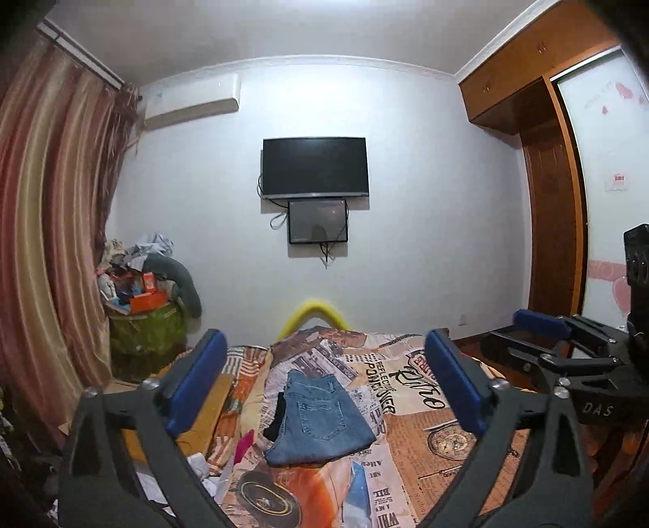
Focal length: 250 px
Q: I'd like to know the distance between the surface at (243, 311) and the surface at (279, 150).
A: Roughly 3.8 feet
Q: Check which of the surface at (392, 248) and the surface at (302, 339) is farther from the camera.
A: The surface at (392, 248)
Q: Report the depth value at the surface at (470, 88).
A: Roughly 5.0 feet
